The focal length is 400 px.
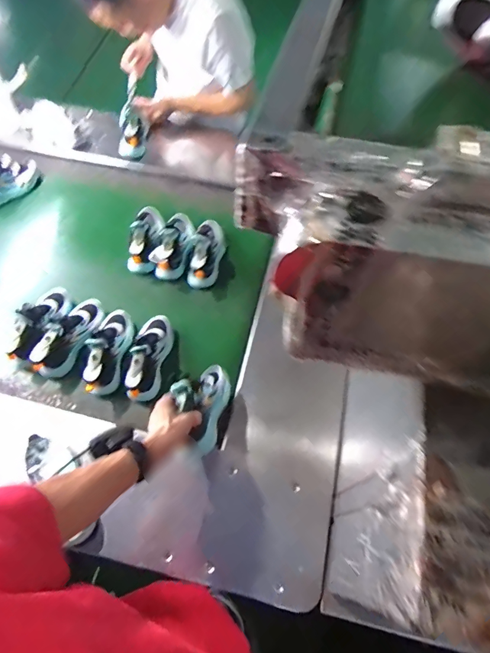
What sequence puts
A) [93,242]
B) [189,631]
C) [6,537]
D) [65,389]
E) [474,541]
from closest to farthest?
[6,537] → [474,541] → [189,631] → [65,389] → [93,242]

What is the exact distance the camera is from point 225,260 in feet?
3.750

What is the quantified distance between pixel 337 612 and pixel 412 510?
16.26 inches

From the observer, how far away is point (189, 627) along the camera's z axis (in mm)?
471

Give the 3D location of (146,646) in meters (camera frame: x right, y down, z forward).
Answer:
(-0.079, 0.257, 0.319)

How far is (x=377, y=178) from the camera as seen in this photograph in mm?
332

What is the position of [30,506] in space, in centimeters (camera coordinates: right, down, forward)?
(-21.2, 17.8, 39.4)

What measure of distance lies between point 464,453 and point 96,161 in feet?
4.529

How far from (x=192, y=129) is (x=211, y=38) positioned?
0.352 meters

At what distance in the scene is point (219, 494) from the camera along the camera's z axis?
807 mm

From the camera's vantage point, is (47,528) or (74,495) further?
(74,495)

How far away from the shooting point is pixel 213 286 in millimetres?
1088

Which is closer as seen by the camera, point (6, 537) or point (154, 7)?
point (6, 537)

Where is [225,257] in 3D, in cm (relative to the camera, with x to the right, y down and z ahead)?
(-5.7, -20.0, 114.5)

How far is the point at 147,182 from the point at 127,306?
1.536 ft

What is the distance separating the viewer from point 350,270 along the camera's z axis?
1.082 feet

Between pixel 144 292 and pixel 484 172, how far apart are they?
919 mm

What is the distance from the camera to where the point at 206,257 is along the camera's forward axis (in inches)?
40.11

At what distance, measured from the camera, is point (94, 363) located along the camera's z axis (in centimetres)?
86.2

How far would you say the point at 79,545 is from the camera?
0.731 m

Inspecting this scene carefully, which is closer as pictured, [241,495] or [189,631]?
[189,631]

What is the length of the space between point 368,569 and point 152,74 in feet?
5.128

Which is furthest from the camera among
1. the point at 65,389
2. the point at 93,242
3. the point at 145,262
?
the point at 93,242
